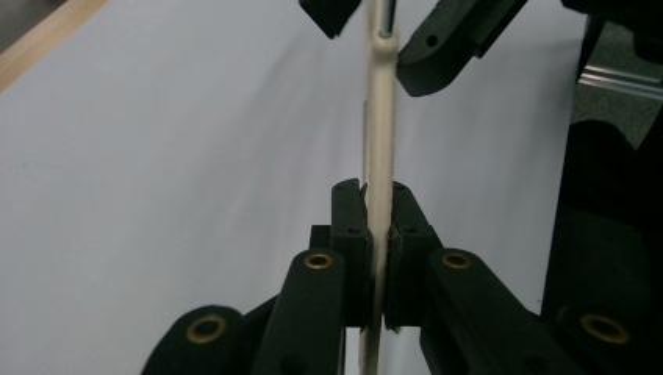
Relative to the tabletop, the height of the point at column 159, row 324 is 0 millimeters.
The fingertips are 114 millimeters off the tabletop.
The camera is 218 millimeters above the tabletop.
